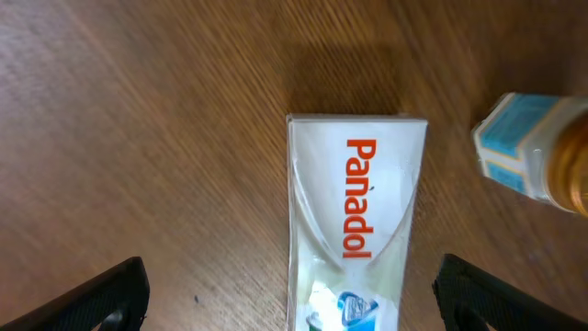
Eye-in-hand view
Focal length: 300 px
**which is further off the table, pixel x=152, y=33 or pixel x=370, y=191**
Pixel x=370, y=191.

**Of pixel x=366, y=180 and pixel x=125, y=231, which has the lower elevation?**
Pixel x=125, y=231.

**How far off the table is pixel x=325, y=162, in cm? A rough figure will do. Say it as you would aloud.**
Three centimetres.

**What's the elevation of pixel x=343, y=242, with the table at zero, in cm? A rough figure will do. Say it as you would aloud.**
Three centimetres.

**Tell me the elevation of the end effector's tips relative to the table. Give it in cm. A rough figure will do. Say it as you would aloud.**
Five centimetres.

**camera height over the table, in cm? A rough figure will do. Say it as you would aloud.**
Thirteen centimetres.

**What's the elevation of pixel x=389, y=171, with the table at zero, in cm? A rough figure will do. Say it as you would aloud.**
Three centimetres.

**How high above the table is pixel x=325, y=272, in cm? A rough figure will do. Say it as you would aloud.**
Three centimetres.

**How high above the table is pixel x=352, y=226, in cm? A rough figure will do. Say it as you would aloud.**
Three centimetres.

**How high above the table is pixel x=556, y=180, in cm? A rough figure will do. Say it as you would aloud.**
Five centimetres.

